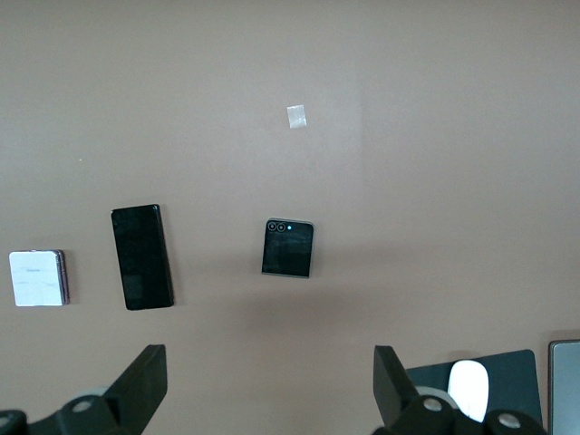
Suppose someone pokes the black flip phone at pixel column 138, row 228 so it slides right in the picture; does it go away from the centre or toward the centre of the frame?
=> toward the centre
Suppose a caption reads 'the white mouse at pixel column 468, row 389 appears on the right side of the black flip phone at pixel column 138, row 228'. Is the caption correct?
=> yes
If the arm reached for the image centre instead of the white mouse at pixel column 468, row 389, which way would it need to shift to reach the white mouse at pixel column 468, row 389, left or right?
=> right
